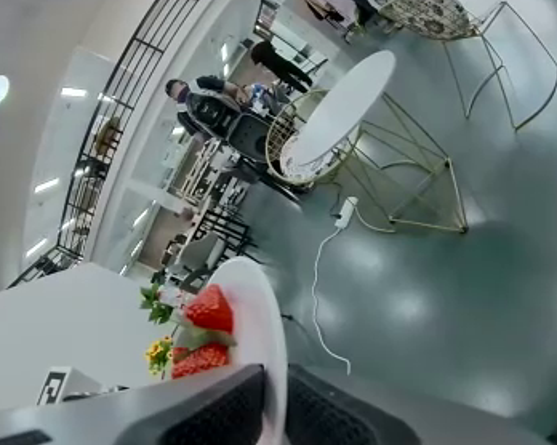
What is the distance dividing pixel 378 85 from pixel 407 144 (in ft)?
3.15

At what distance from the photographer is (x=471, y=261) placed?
0.75 m

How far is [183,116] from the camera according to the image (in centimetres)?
189.8

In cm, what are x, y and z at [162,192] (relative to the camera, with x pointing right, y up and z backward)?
(-239.4, 64.9, -473.9)

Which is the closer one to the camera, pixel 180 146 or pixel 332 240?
pixel 332 240

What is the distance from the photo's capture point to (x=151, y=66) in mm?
4023

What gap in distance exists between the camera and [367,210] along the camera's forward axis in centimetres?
143.6

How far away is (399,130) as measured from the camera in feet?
5.01

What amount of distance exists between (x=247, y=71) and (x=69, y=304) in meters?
6.24

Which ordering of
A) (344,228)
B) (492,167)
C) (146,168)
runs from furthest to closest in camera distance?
(146,168)
(344,228)
(492,167)

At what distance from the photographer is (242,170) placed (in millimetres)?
2513

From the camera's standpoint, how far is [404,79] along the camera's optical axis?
1.83m

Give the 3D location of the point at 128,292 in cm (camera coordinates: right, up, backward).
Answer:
(-222.1, -98.9, -312.8)

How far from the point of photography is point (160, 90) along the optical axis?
13.231 ft

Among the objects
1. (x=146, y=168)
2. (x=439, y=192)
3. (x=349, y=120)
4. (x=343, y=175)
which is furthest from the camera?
(x=146, y=168)

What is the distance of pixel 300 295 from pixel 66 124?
549.0cm

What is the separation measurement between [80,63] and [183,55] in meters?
2.05

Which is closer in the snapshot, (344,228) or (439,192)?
(439,192)

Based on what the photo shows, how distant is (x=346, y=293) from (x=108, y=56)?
18.801ft

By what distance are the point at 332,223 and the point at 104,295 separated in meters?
3.13

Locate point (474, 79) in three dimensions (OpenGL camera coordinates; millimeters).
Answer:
(1143, 876, -1109)

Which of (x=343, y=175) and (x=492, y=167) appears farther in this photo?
(x=343, y=175)

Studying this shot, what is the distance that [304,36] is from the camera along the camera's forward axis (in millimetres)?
4555
